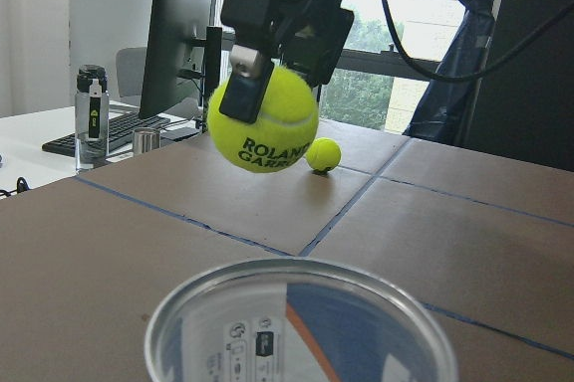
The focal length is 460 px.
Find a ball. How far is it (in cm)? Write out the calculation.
Position in the image: (325, 152)
Endpoints: (311, 166), (336, 142)
Apparent span = √((336 - 311)² + (166 - 142)²) = 35 px
Real span ≈ 6.6 cm
Distance = focal length × real span / apparent span = 460 × 6.6 / 35 = 86.7 cm
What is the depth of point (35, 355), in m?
0.380
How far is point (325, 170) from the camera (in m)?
0.895
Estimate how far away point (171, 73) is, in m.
1.094
